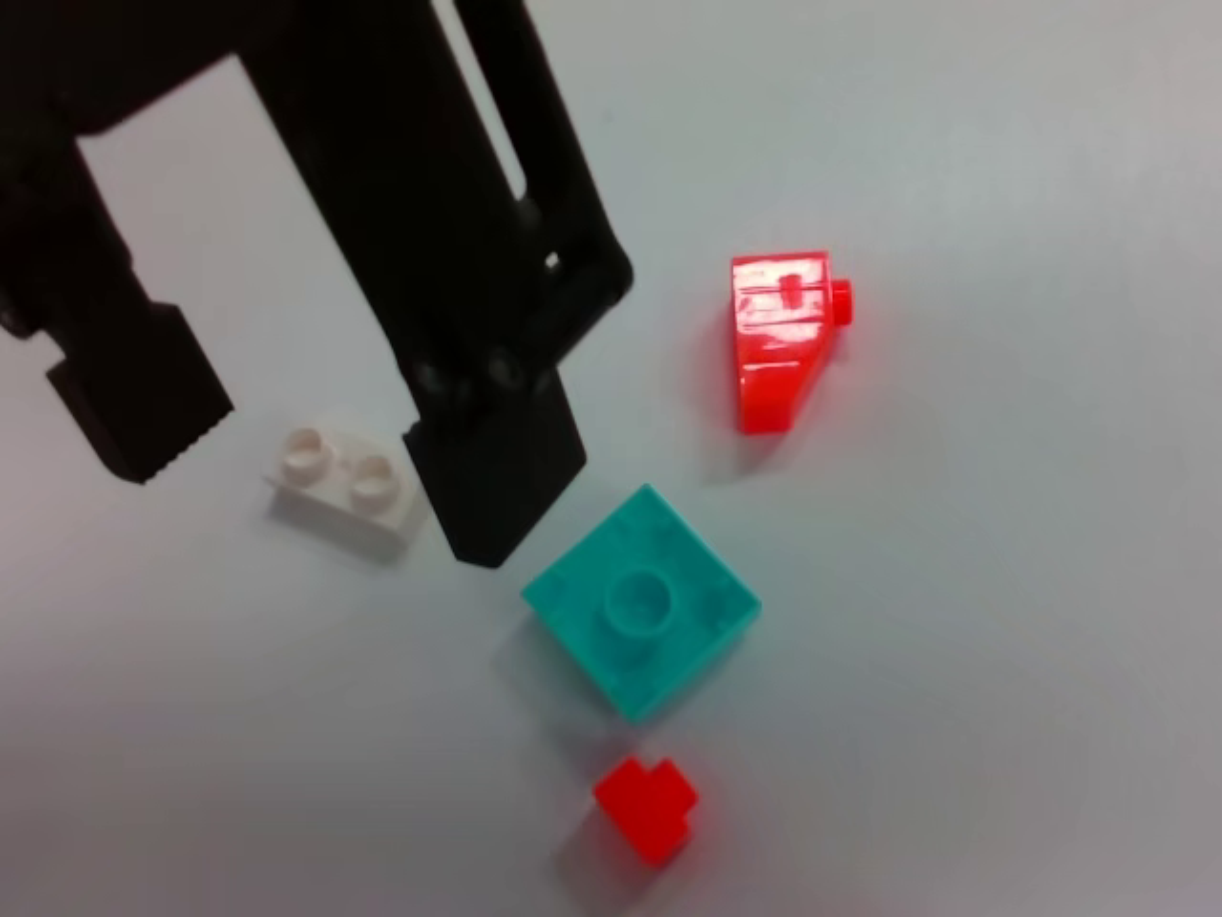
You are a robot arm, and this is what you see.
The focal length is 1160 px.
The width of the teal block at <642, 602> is 3 cm.
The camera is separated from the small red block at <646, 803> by 20 cm.
